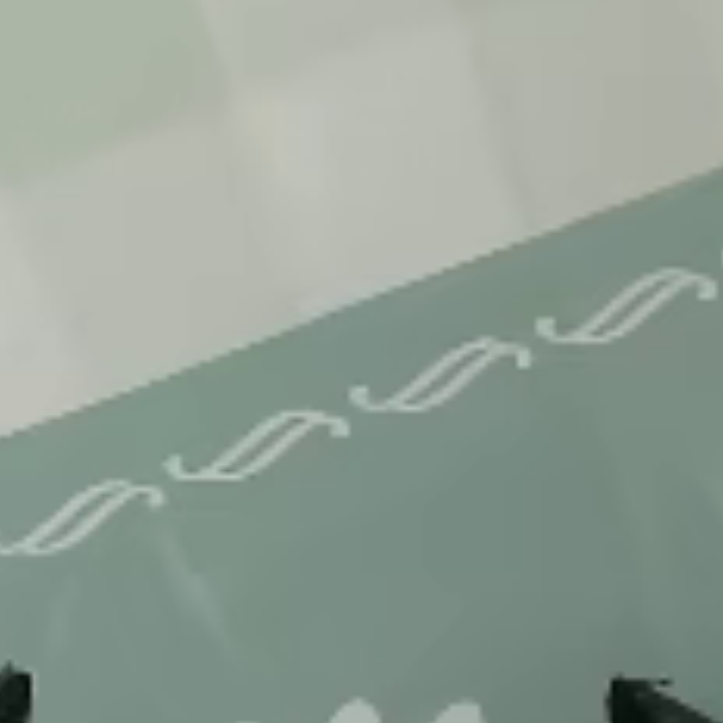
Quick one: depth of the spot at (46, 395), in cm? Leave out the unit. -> 25.5
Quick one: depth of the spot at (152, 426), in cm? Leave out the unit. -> 26.1
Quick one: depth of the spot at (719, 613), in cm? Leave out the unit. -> 29.3
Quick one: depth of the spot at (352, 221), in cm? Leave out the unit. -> 25.5
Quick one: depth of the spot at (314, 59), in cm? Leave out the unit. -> 24.5
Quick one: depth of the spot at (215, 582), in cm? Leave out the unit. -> 27.2
